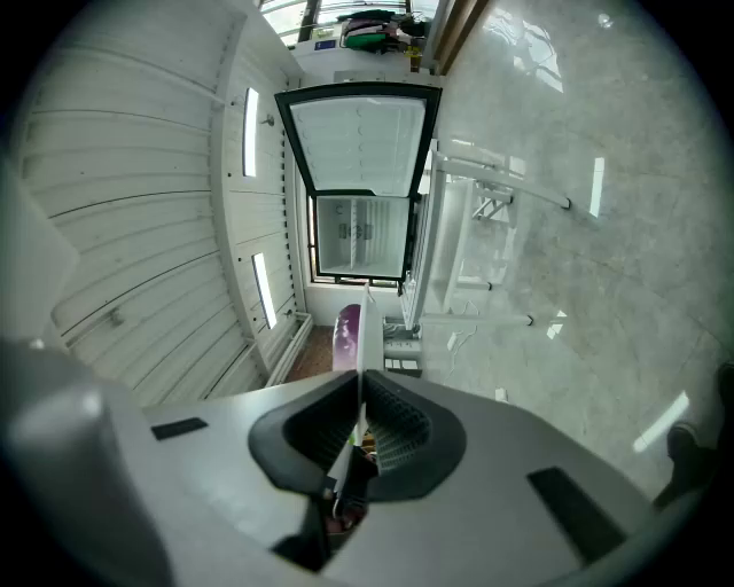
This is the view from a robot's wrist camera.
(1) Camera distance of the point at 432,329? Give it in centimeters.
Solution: About 260.3 centimeters.
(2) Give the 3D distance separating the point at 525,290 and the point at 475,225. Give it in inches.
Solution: About 35.6 inches.
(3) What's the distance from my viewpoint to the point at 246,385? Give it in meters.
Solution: About 2.325 meters.
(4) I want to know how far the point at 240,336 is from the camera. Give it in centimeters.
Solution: About 231.1 centimeters.
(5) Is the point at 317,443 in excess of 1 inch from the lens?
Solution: Yes.
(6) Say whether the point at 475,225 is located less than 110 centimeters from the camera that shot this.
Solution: No.
